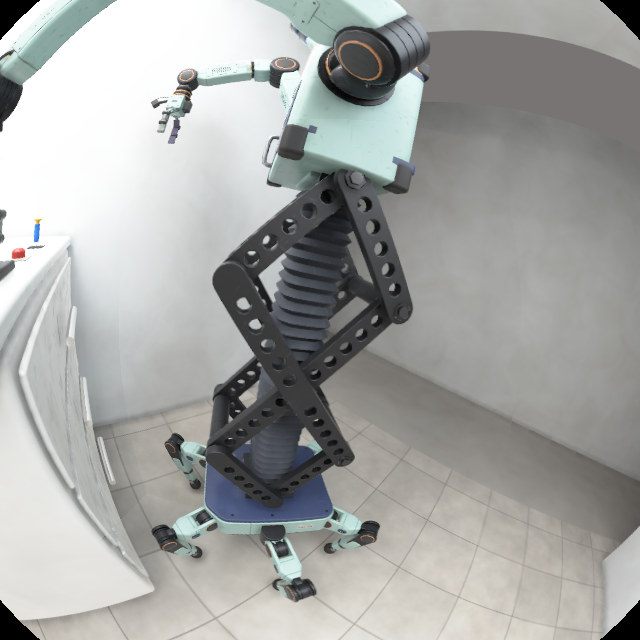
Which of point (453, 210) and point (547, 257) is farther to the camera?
point (453, 210)

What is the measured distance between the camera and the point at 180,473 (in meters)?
0.83

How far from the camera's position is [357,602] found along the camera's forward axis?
1.527ft

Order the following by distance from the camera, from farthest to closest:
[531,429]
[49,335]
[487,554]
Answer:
[531,429] > [487,554] > [49,335]

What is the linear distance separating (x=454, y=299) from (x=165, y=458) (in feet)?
8.04

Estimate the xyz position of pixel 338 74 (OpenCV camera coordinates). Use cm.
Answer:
(2.5, -32.8, 23.0)

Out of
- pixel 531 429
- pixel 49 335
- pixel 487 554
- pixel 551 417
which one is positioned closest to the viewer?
pixel 49 335

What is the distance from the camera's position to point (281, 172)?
0.41 m

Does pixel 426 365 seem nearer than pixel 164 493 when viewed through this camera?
No

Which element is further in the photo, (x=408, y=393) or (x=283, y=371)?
(x=408, y=393)

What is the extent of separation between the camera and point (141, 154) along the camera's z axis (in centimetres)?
66.2

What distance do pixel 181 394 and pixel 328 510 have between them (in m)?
0.99

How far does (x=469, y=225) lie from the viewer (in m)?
1.98

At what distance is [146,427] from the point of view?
3.254 ft

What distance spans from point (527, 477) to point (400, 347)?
68.75 inches

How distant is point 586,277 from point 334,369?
2.43 meters

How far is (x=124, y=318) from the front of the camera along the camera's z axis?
0.86m

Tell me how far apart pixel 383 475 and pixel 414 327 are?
5.332 ft

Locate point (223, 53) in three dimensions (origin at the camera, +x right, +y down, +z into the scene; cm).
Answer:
(-43.1, -119.0, 63.5)

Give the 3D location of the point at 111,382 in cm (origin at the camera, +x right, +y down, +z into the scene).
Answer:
(-95.1, 28.5, 87.3)

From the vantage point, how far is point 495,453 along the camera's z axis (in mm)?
1347

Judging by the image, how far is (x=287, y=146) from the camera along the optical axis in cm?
28.2

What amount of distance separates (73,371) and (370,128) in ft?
3.12
